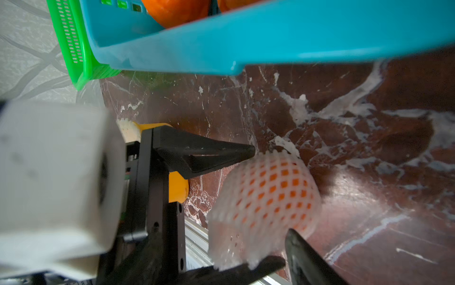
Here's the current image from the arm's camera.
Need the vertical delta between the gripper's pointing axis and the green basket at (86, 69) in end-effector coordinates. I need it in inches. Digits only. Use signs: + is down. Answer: -2.8
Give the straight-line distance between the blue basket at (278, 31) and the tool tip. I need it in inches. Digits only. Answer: 3.8
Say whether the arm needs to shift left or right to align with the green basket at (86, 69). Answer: left
